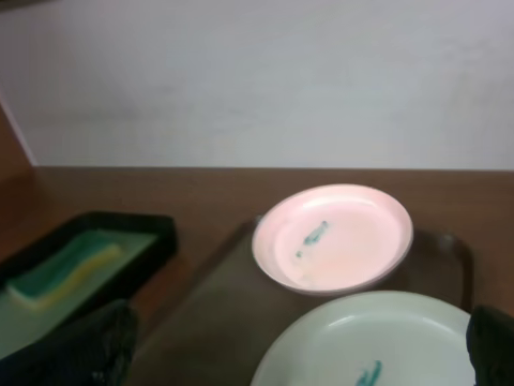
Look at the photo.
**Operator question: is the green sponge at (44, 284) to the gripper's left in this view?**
Yes.

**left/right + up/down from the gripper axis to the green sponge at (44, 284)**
Left by 0.308 m, down by 0.201 m.

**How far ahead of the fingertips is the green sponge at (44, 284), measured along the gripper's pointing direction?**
0.255 m.

